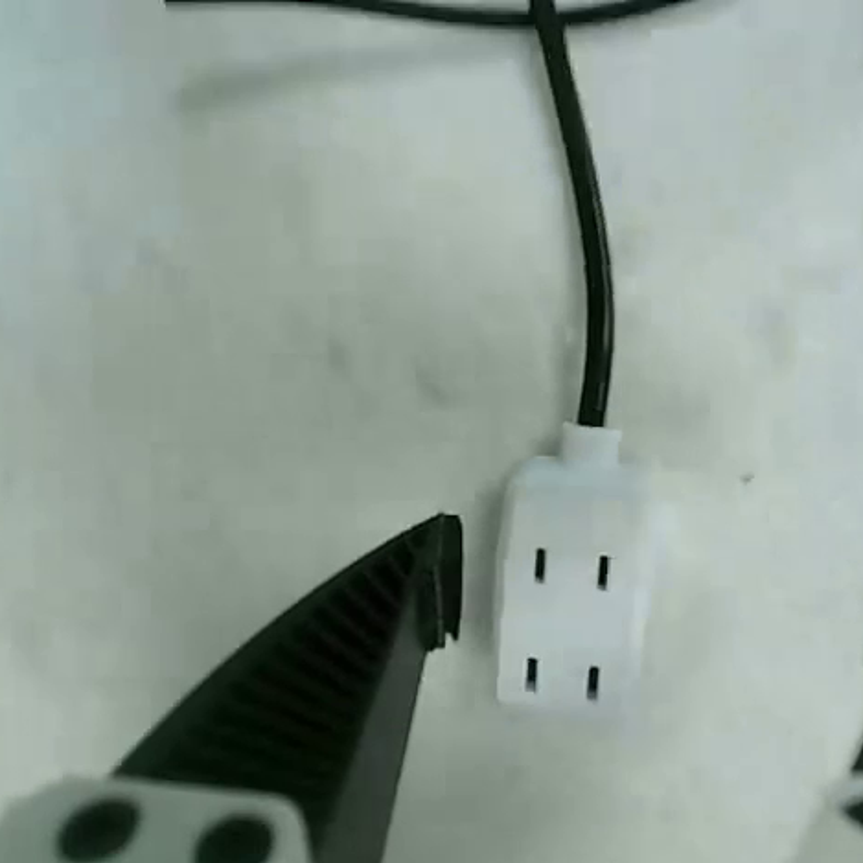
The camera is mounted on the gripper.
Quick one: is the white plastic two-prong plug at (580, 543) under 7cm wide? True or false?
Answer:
true
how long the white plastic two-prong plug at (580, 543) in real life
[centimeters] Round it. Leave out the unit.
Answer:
6
